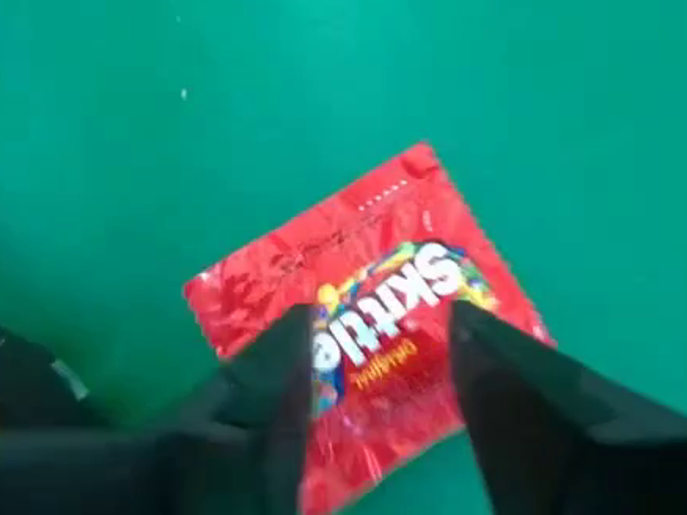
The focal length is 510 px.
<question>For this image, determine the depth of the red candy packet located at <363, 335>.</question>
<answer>Around 0.110 m.</answer>
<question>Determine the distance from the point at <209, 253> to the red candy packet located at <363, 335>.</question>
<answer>Somewhere around 0.066 m.</answer>
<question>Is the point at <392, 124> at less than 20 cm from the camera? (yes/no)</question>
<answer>Yes</answer>
